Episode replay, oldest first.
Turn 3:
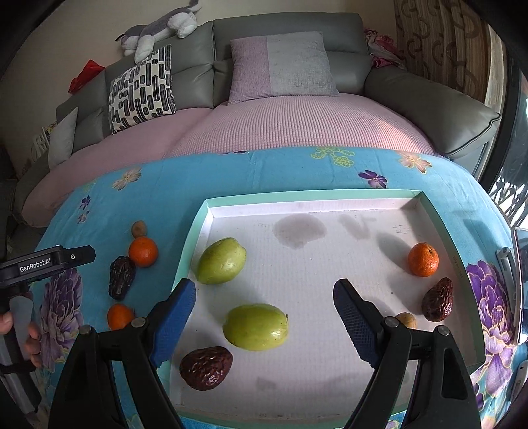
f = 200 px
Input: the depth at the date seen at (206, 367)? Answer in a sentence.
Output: The camera sees the date seen at (206, 367) at a depth of 12.1cm.
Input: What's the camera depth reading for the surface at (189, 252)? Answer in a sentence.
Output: Seen from the camera, the surface at (189, 252) lies at a depth of 20.2cm.
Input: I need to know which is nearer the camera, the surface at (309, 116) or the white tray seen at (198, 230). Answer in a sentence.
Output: The nearer to the camera, of the surface at (309, 116) and the white tray seen at (198, 230), is the white tray seen at (198, 230).
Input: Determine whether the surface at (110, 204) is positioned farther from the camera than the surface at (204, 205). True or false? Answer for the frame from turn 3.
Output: True.
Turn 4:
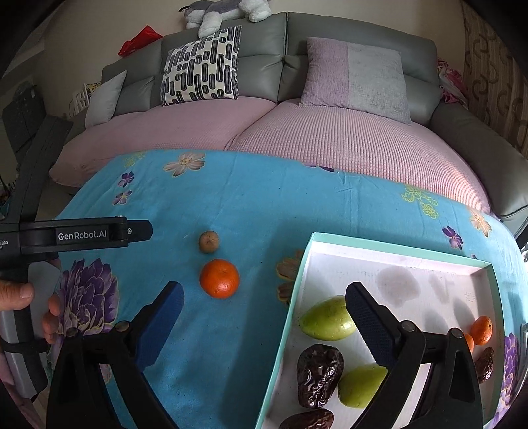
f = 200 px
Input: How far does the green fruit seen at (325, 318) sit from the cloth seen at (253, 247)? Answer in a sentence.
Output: The distance of the cloth seen at (253, 247) from the green fruit seen at (325, 318) is about 12.0cm.
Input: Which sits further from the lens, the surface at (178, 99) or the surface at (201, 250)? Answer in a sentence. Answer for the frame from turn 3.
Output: Comparing the surface at (201, 250) with the surface at (178, 99), the object at greater depth is the surface at (178, 99).
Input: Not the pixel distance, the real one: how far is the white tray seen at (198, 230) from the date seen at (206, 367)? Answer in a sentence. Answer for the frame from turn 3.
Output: From the white tray seen at (198, 230) to the date seen at (206, 367) it is 14.7cm.
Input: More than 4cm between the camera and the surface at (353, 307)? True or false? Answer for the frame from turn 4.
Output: True.
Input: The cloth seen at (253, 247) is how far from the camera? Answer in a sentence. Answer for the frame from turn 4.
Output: The depth of the cloth seen at (253, 247) is 23.4cm.
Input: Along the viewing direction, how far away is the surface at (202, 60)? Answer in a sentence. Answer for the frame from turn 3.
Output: The surface at (202, 60) is at a depth of 73.7cm.
